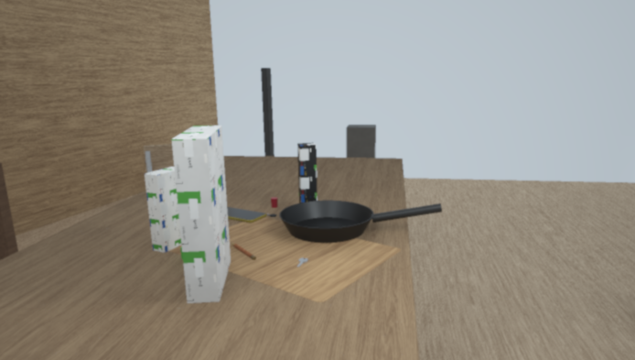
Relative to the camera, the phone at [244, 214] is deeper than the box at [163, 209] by 0.9 ft.
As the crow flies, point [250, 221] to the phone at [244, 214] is 0.2 ft.
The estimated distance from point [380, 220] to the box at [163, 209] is 1.7 ft.
